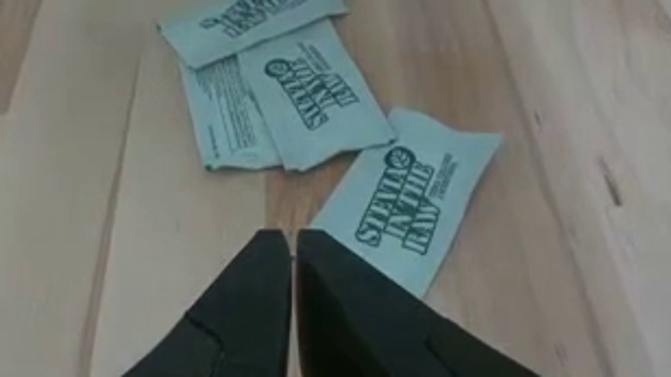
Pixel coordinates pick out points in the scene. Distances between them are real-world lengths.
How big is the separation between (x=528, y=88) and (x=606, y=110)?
0.072 feet

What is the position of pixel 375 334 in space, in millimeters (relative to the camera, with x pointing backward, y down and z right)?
(-76, 15, 4)

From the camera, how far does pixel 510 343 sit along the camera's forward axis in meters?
0.175

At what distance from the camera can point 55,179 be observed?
0.673 ft

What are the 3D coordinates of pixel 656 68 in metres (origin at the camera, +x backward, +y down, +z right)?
(-0.227, -0.036, 0.094)

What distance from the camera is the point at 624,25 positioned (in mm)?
239

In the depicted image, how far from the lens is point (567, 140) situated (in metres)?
0.211

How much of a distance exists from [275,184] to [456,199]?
49 mm

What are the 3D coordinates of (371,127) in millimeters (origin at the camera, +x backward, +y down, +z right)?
(-212, -18, 10)

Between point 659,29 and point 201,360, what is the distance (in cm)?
21.5

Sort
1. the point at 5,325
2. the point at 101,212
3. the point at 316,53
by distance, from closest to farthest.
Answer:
1. the point at 5,325
2. the point at 101,212
3. the point at 316,53

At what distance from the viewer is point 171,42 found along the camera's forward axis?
0.781ft

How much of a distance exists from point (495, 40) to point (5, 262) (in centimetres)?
16.3

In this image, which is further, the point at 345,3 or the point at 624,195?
the point at 345,3

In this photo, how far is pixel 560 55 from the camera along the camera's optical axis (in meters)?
0.231

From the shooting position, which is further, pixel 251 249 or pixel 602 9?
pixel 602 9

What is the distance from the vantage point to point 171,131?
0.706ft

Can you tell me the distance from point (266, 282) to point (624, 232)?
0.432 feet

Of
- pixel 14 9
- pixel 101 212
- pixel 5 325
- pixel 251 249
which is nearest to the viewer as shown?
pixel 251 249

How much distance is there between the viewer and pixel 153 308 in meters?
0.180

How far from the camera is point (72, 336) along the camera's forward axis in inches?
6.90

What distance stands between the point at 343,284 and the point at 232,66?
0.154m

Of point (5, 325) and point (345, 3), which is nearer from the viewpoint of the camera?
point (5, 325)
